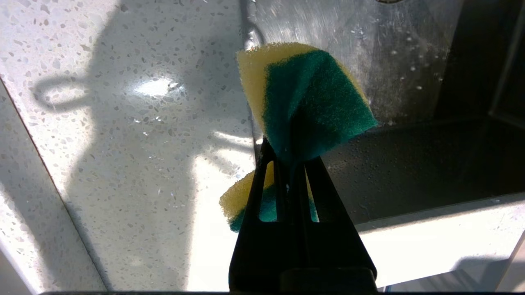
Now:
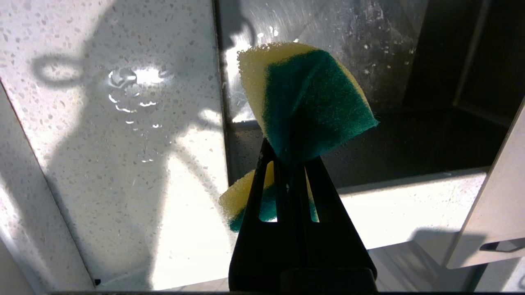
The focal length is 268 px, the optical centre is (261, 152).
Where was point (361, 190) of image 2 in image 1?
[402, 222]
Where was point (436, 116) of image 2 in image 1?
[471, 129]
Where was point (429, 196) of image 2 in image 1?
[475, 225]
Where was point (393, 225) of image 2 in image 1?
[435, 256]
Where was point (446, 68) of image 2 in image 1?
[481, 77]
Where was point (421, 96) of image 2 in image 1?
[453, 107]
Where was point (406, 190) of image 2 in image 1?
[450, 220]
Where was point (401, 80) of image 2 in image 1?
[432, 92]
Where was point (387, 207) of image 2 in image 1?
[430, 238]
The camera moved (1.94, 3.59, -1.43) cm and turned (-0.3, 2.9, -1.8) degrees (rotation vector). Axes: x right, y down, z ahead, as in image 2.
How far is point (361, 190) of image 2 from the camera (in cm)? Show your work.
Match in image 1: (402, 222)
Lens distortion: small
With the camera's turn undone = (402, 222) rotated by (0.3, -2.9, 1.8) degrees = (383, 223)
Disparity in y = 223 − 190 = 33 px
Pixels from centre = 223 − 152 = 71 px
Depth = (focal length × move down − pixels from centre × move ahead) ÷ disparity = (268 × 3.59 − 71 × (-1.43)) ÷ 33 = (962.12 − (-101.53)) ÷ 33 = 1063.65 ÷ 33 = 32.2 cm
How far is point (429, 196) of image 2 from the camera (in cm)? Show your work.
Match in image 1: (475, 225)
Lens distortion: small
With the camera's turn undone = (475, 225) rotated by (0.3, -2.9, 1.8) degrees = (451, 227)
Disparity in y = 227 − 196 = 31 px
Pixels from centre = 227 − 152 = 75 px
Depth = (focal length × move down − pixels from centre × move ahead) ÷ disparity = (268 × 3.59 − 75 × (-1.43)) ÷ 31 = (962.12 − (-107.25)) ÷ 31 = 1069.37 ÷ 31 = 34.5 cm
